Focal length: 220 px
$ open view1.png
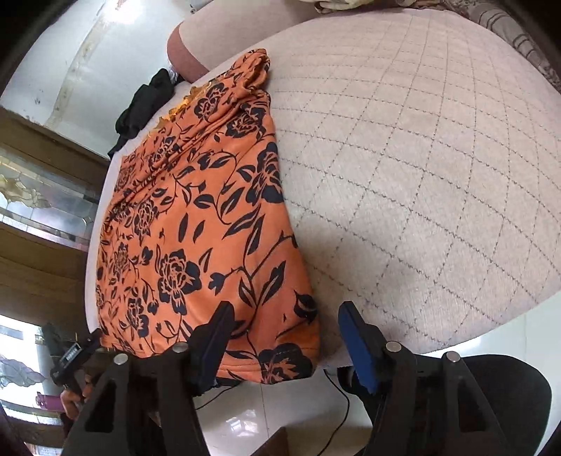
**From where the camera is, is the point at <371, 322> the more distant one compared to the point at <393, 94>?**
no

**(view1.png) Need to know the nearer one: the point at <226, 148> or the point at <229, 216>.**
the point at <229, 216>

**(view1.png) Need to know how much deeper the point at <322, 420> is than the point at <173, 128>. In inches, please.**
6 in

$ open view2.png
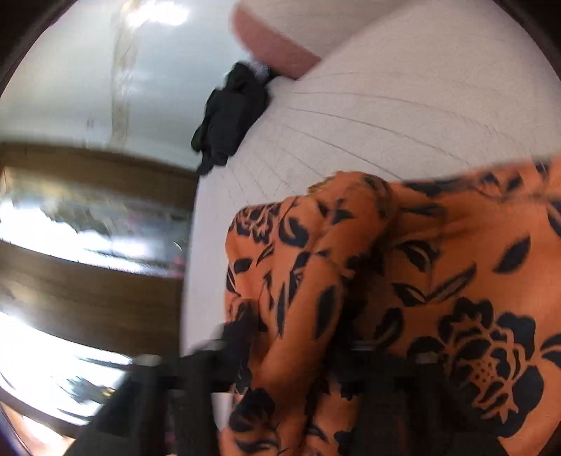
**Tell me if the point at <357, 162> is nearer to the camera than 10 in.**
yes

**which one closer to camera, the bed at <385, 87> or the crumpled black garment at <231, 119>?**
the bed

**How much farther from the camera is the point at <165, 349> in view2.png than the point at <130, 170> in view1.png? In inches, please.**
16 in

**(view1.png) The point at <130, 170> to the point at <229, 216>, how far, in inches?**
16 in

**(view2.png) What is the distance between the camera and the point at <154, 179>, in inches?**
36 in

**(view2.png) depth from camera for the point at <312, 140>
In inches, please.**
9 in

